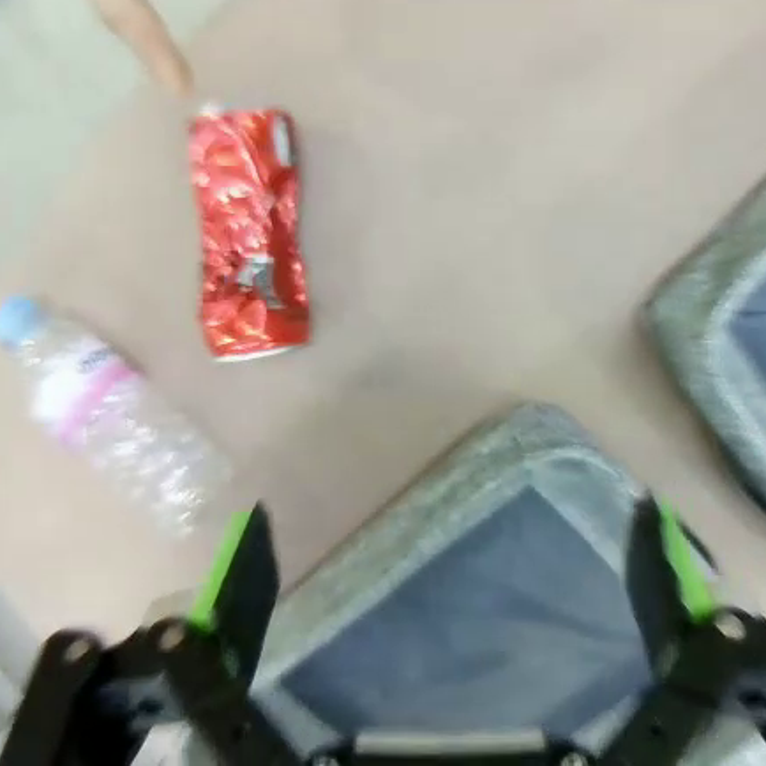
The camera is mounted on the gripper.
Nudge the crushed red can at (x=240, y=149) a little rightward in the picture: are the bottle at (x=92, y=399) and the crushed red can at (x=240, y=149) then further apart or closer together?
further apart
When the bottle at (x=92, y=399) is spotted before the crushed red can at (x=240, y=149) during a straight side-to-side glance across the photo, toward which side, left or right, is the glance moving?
right
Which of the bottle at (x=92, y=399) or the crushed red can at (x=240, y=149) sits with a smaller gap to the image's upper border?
the crushed red can
